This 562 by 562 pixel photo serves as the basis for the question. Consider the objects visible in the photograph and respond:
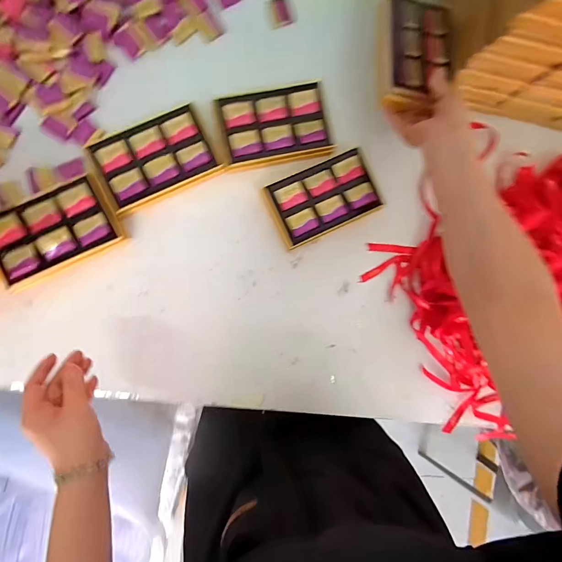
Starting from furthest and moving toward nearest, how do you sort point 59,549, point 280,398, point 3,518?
point 3,518, point 280,398, point 59,549

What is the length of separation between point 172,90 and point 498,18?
1.524 feet

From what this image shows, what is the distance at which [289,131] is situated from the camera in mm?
517

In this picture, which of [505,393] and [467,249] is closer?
[505,393]

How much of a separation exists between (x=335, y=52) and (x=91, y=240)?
48.5cm

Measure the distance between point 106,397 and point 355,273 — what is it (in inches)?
16.57

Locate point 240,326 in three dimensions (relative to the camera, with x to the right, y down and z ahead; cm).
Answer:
(-6.5, 7.3, 54.8)

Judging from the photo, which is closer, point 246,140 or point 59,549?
point 59,549

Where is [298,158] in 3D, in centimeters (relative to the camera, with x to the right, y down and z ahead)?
(2.6, -18.2, 51.4)

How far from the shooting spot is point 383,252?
0.560 metres

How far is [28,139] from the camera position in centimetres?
49.7

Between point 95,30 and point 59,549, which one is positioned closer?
point 59,549

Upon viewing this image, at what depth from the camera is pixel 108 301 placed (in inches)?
20.36

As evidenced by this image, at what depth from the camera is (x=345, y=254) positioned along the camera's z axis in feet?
1.812

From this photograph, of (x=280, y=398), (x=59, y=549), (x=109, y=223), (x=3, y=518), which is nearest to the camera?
(x=59, y=549)

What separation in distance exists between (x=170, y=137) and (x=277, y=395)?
414 mm

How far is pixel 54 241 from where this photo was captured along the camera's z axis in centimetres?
47.1

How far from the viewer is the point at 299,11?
549 millimetres

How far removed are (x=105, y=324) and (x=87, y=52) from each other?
1.298 ft

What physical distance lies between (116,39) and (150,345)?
451 mm

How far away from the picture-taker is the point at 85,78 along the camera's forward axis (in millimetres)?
500

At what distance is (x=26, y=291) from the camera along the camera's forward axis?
19.26 inches

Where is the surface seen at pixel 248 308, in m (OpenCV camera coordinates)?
(-0.052, 0.043, 0.548)
